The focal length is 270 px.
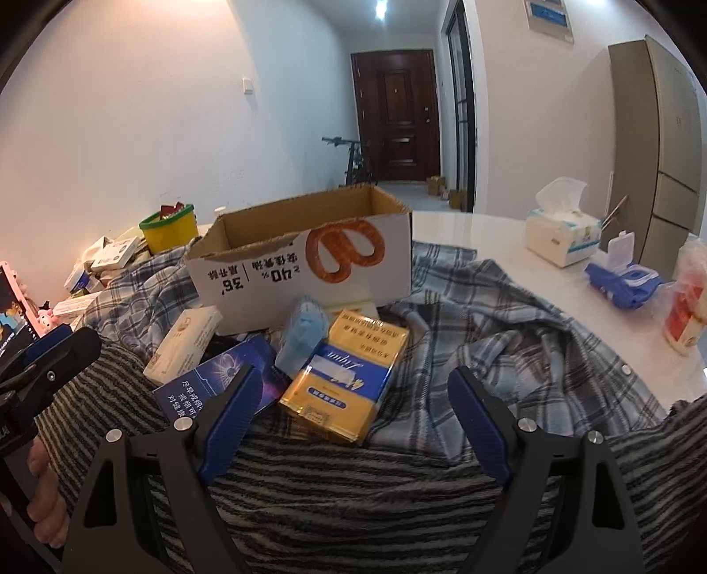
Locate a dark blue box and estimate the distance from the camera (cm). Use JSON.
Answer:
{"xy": [212, 380], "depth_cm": 15.6}

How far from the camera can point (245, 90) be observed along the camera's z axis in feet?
3.41

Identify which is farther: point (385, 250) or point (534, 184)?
point (534, 184)

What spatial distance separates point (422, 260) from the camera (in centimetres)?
35.2

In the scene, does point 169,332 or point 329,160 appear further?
point 329,160

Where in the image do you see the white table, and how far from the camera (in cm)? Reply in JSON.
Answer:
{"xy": [486, 239], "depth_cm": 41.1}

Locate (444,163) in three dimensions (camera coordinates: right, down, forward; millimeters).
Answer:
(1304, -1869, 3375)

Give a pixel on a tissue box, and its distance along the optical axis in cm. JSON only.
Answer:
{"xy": [564, 234], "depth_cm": 29.6}

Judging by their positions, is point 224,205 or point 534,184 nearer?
point 224,205

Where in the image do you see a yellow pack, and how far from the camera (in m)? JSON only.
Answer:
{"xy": [349, 380], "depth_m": 0.158}

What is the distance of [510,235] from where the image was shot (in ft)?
1.38

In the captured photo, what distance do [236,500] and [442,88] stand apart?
13.251 feet

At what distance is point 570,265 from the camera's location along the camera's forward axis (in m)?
0.32

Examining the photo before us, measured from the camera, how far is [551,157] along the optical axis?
110.6 cm

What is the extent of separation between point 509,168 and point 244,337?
5.222 feet

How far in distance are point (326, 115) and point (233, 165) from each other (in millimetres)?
1624

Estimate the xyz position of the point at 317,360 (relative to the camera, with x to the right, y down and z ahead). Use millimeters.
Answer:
(-22, 42, 169)

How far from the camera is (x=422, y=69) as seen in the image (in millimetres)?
2789

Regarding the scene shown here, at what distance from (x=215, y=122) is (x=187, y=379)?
1.23 metres

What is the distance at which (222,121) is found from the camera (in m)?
0.95

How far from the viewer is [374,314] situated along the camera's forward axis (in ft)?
0.79

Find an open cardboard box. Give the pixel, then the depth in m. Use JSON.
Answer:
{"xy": [309, 265], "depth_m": 0.235}

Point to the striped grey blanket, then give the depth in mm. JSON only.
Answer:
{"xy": [354, 486], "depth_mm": 112}
